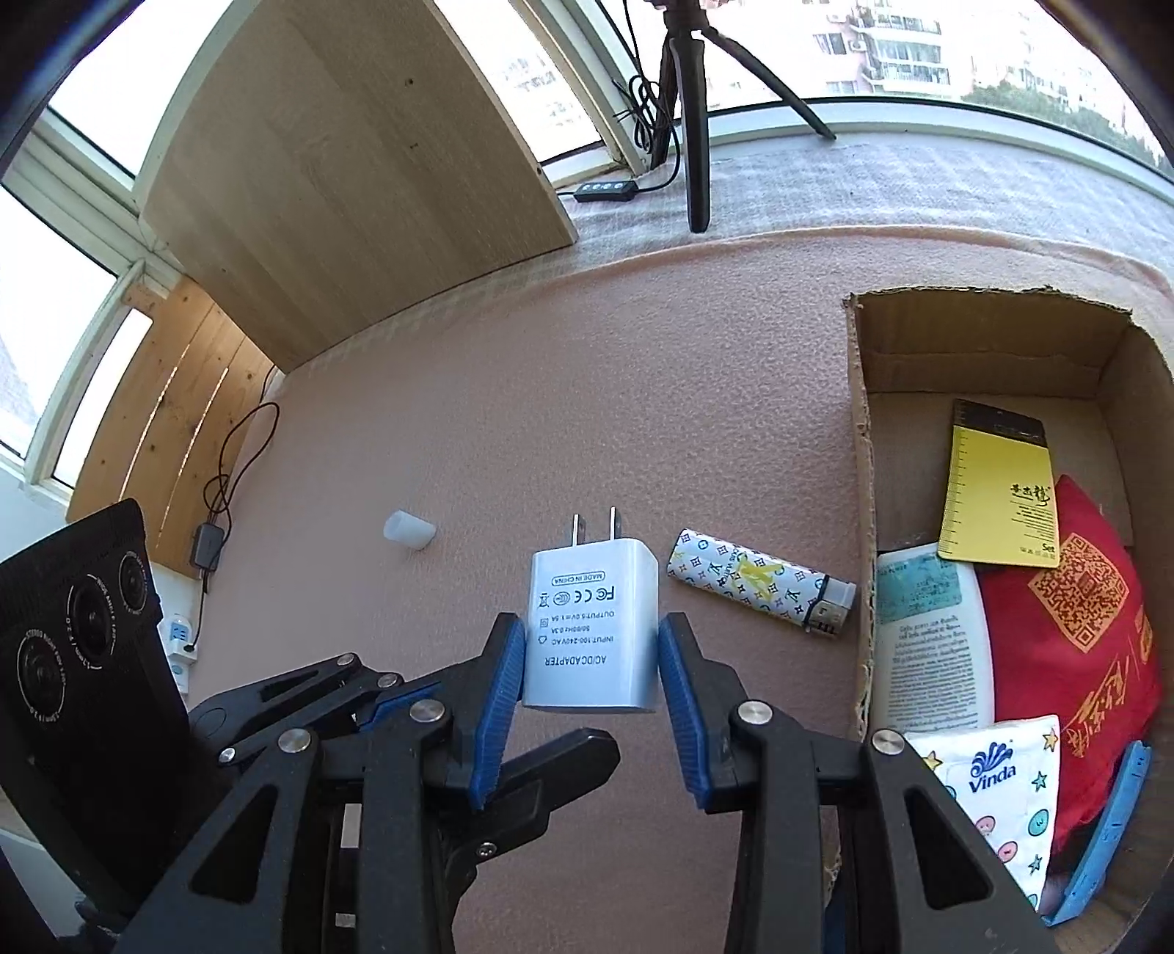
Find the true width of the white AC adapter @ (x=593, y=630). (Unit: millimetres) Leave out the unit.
36
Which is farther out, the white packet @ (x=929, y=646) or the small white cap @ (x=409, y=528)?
small white cap
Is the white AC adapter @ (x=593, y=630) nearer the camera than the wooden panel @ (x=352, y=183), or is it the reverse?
white AC adapter
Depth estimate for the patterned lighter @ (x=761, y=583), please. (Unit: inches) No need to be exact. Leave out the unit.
7
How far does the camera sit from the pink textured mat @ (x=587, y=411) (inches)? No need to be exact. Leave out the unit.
10
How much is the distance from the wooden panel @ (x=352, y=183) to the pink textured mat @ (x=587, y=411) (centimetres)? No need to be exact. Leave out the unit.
34
